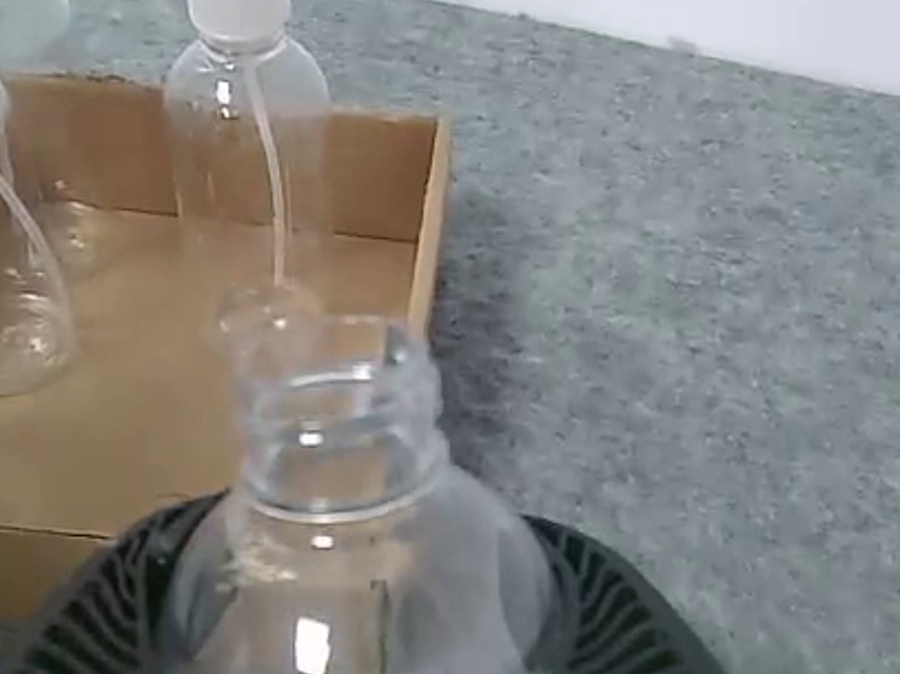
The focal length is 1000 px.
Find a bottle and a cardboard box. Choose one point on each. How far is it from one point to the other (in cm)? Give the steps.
Bottle: pixel (355, 635), depth ~ 9.8 cm
Cardboard box: pixel (129, 435), depth ~ 26.9 cm
Offset across the image ~ 6.5 cm
Depth offset = 26.9 - 9.8 = 17.1 cm
Straight-line distance = sqrt(offset across the image**2 + depth offset**2) = sqrt(6.5**2 + 17.1**2) = 18.3 cm
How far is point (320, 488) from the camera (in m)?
0.101
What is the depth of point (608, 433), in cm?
27.3
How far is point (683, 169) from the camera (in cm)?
33.6
